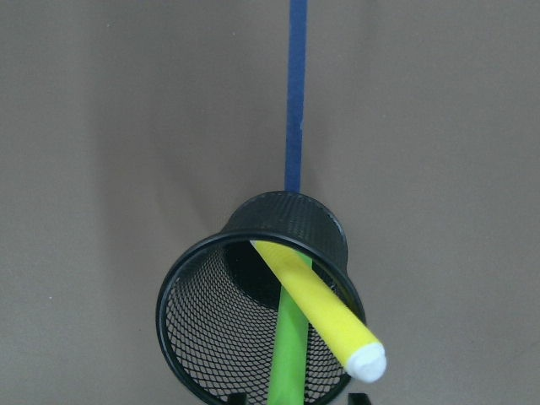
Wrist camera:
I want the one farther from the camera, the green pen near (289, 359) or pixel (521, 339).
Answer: Pixel (521, 339) is more distant.
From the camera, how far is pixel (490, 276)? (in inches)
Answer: It's 9 inches away.
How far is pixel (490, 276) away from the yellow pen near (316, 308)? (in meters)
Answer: Just about 0.15 meters.
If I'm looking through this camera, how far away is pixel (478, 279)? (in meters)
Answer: The depth is 0.24 meters.
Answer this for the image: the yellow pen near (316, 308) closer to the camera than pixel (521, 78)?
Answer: Yep.
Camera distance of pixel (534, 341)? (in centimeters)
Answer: Looks like 25 centimeters.
